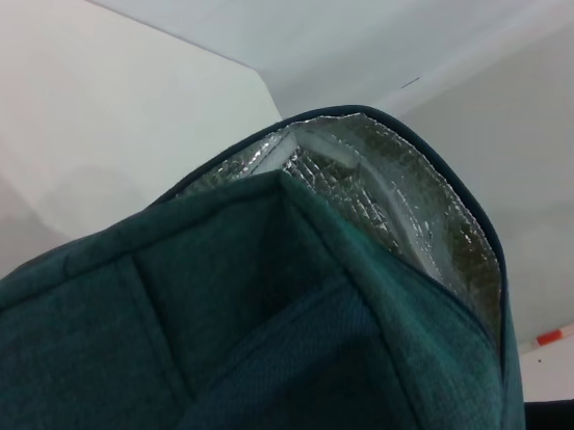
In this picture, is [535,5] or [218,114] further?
[535,5]

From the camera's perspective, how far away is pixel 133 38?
553 mm

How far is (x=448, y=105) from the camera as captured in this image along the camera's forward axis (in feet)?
4.722

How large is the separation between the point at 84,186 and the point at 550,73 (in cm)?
123.3

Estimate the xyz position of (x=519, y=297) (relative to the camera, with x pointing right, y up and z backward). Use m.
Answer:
(0.577, -0.205, -1.582)

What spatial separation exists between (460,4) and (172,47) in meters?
0.481

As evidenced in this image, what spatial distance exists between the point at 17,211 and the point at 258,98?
1.630 feet

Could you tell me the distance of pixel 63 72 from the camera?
432mm

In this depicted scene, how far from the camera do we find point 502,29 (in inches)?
45.03

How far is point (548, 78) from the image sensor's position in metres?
1.375

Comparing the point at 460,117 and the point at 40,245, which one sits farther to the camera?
the point at 460,117

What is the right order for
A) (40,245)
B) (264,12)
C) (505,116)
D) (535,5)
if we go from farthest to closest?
(505,116), (535,5), (264,12), (40,245)

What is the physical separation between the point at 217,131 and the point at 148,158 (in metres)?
0.156

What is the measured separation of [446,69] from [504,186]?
379 mm

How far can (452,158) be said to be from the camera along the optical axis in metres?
1.482

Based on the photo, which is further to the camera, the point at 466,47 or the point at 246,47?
the point at 466,47

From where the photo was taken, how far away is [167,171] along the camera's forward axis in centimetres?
49.4

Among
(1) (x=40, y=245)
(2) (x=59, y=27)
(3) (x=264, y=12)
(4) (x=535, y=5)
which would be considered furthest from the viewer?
(4) (x=535, y=5)

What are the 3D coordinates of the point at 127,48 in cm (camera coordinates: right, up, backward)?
(-13.4, 14.0, -53.4)

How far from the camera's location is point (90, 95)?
44.8cm

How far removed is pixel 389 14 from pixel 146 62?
39.5cm

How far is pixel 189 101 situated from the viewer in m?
0.598

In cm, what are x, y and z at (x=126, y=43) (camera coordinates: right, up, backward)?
(-13.5, 14.5, -53.7)
